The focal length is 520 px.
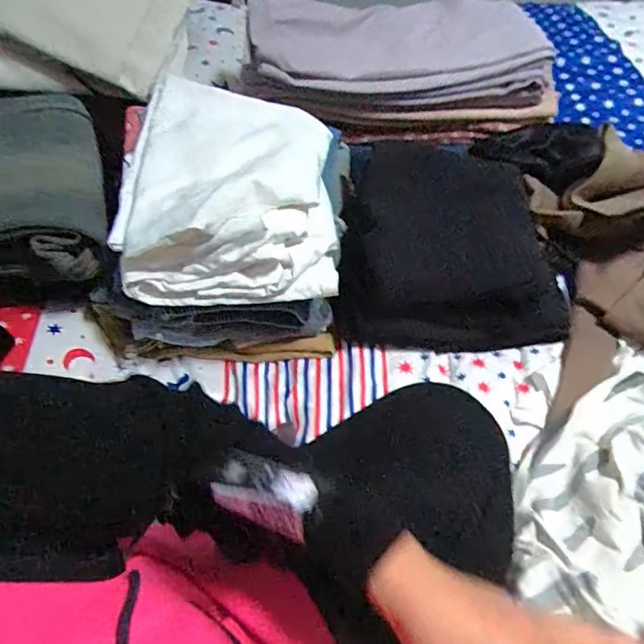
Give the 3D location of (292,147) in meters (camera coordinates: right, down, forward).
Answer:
(-0.034, -0.203, 0.607)

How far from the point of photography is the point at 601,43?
109.1 centimetres

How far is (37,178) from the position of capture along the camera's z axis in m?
0.60

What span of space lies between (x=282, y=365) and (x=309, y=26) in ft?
1.75

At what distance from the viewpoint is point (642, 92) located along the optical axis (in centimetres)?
98.6

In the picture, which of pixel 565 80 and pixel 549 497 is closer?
pixel 549 497

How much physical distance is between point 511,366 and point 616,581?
0.27 meters

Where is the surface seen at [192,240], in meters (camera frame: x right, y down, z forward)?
(-0.129, -0.081, 0.523)

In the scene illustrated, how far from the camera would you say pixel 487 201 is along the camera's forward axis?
68.6 centimetres

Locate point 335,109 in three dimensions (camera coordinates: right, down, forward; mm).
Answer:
(21, -334, 823)

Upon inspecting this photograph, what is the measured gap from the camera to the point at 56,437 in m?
0.38

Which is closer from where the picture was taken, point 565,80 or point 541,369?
point 541,369

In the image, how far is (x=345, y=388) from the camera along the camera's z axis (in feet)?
2.16

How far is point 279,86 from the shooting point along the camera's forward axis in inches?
31.29

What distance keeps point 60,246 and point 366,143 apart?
0.50 metres

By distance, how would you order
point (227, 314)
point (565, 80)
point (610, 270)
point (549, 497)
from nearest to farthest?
point (549, 497), point (227, 314), point (610, 270), point (565, 80)

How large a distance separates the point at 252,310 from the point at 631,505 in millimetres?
425

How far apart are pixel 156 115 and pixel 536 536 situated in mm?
627

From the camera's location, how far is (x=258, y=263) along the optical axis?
56.3 centimetres

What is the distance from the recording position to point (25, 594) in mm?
198

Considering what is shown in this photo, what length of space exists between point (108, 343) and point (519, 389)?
509mm

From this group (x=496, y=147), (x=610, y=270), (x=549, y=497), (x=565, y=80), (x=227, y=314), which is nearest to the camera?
(x=549, y=497)

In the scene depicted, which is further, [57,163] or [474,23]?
[474,23]
